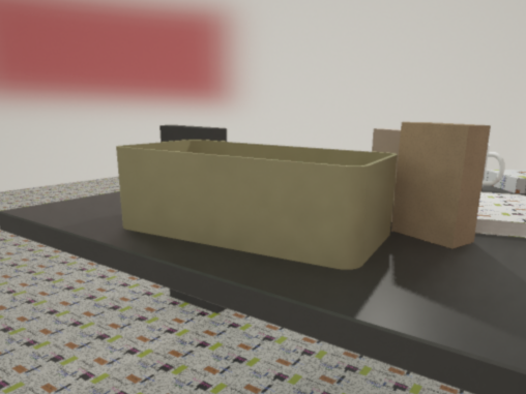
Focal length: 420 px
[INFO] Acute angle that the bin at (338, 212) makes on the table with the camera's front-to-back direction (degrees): 61
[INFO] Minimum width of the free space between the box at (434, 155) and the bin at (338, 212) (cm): 0.8
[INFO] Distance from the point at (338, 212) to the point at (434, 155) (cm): 16.7
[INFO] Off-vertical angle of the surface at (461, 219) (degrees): 1
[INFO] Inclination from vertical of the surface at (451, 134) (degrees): 0
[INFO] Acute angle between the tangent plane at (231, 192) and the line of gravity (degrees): 0
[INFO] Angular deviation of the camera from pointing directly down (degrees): 78
